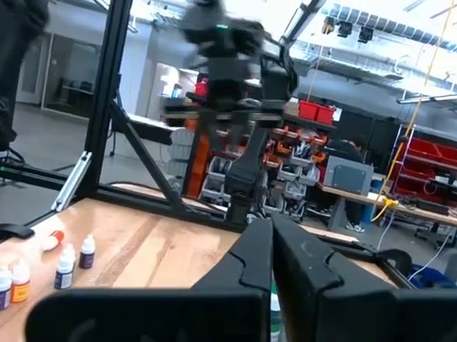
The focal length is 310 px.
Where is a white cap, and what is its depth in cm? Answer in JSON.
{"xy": [3, 276], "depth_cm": 32.6}
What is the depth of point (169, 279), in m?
0.47
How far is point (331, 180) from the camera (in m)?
2.32
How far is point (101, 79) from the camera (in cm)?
66.5
